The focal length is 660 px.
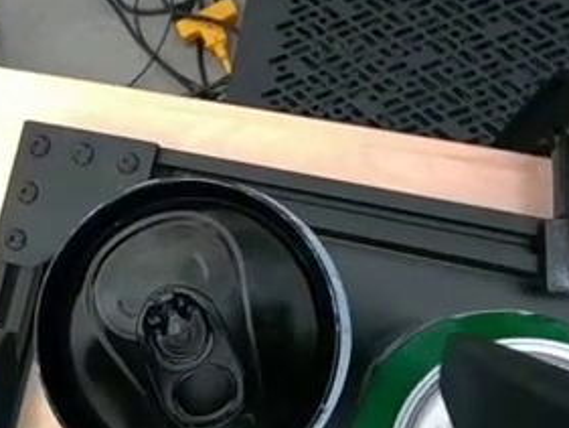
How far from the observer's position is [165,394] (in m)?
0.11

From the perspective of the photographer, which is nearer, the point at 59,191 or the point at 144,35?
the point at 59,191

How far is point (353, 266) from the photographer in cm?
25.8

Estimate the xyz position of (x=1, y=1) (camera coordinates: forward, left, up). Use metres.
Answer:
(1.239, 0.557, 0.422)

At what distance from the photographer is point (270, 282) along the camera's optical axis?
116mm

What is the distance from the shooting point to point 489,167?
271 millimetres

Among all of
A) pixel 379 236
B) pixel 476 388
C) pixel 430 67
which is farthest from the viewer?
pixel 430 67

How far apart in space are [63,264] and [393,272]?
0.530 ft

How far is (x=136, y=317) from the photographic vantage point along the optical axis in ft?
0.37

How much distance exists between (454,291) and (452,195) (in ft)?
0.12

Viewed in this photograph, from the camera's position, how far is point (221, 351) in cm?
11.1

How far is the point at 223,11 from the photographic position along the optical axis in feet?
3.83

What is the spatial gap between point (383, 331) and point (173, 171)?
0.10 metres

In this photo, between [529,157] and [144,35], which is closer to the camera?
[529,157]

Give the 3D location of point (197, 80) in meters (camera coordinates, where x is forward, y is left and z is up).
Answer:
(1.166, 0.157, 0.236)

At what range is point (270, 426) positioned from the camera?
11.0 cm

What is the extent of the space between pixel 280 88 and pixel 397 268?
13.90 inches

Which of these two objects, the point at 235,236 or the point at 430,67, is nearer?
the point at 235,236

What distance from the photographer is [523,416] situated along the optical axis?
3.55 inches

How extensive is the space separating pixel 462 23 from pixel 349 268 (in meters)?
0.39

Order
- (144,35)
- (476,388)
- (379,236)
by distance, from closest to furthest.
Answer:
(476,388) < (379,236) < (144,35)

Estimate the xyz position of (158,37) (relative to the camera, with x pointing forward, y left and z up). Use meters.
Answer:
(1.193, 0.231, 0.321)
